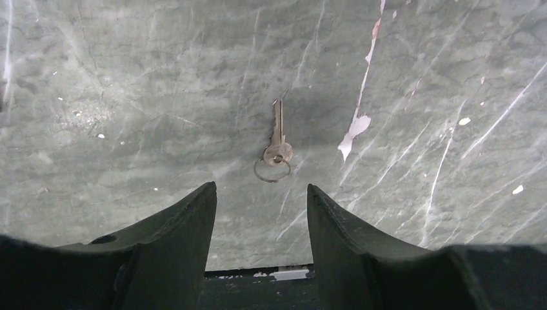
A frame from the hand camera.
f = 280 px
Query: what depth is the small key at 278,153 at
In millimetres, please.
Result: 179 millimetres
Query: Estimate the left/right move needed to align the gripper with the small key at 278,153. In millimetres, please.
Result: right 9 millimetres
